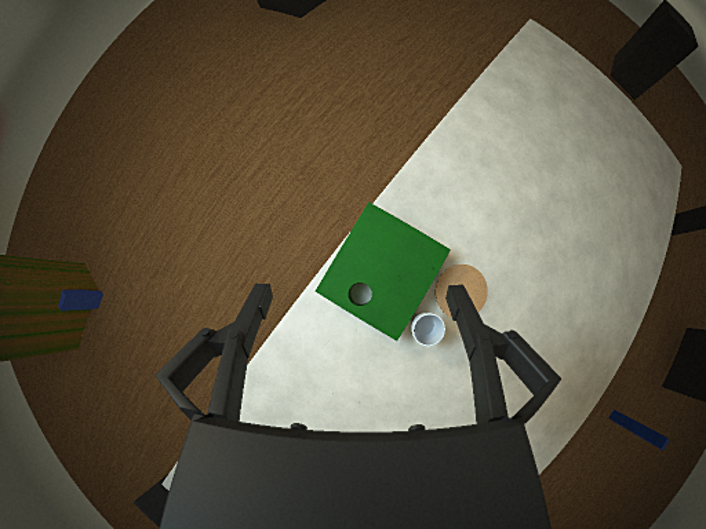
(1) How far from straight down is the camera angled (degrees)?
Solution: 7 degrees
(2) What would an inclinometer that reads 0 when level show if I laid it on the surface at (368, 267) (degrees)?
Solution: 0 degrees
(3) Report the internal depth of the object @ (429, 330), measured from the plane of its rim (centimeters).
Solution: 4.3 cm
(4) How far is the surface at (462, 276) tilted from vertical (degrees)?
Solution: 90 degrees
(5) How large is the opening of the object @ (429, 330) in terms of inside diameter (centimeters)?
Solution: 4.3 cm
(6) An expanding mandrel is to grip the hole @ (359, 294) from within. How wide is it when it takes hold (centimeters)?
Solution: 3.4 cm
